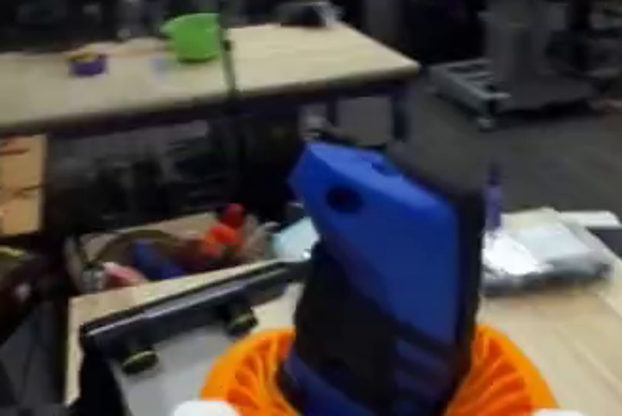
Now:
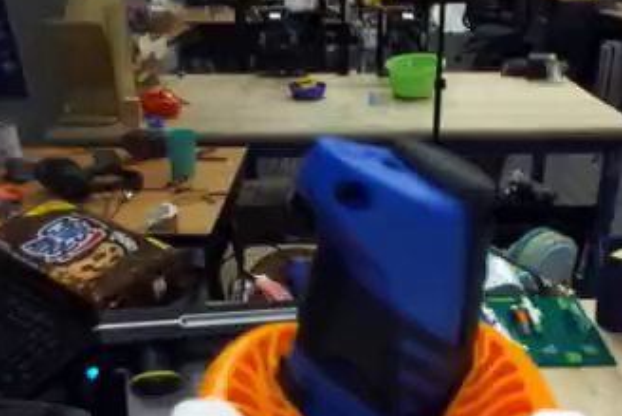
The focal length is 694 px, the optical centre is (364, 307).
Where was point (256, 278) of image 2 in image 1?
[105, 266]
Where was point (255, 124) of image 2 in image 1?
[42, 107]
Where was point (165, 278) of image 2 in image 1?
[29, 282]
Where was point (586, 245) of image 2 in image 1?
hidden
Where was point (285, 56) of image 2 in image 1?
[49, 27]
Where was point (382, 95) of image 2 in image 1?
[167, 61]
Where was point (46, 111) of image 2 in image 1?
out of view
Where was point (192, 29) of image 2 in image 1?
out of view
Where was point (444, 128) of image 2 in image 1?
[242, 89]
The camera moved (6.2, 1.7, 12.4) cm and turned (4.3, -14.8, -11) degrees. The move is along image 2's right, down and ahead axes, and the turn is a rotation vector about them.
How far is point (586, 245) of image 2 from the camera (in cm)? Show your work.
In image 1: hidden, so can't triangulate
Depth ≈ 234.6 cm
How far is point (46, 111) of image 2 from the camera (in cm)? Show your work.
In image 1: out of view, so can't triangulate
Depth ≈ 211.1 cm
